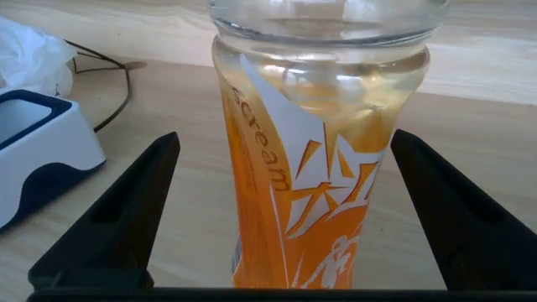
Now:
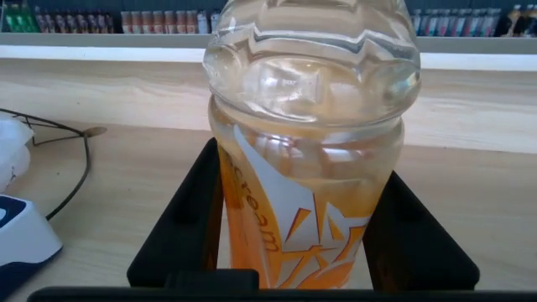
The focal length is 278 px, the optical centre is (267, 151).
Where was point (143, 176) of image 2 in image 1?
[187, 106]
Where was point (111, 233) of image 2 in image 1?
hidden
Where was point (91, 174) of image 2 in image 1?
[132, 101]
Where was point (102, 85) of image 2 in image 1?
[145, 14]
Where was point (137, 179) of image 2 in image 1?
[180, 108]
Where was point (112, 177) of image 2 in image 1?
[154, 104]
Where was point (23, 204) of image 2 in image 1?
[69, 104]
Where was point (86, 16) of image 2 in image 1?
out of view
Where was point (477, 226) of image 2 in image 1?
out of view
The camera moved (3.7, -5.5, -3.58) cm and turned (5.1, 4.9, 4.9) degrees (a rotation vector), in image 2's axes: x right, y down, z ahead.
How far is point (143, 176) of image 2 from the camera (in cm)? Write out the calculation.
Same point in image 1: (187, 106)
Lens distortion: small
Corrected for the turn = (187, 106) rotated by (-5.1, -4.9, -4.9) degrees = (159, 138)
Disparity in y = 138 - 176 = -38 px
Pixels from centre = 138 - 151 = -13 px
Depth = (focal length × move down - pixels from centre × move ahead) / disparity = (278 × (-5.5) - (-13) × (-3.58)) / (-38) = (-1529 - 46.54) / (-38) = -1575.54 / (-38) = 41.5 cm
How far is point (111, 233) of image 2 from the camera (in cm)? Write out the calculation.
Same point in image 1: hidden, so can't triangulate
Depth by eye ≈ 31.9 cm
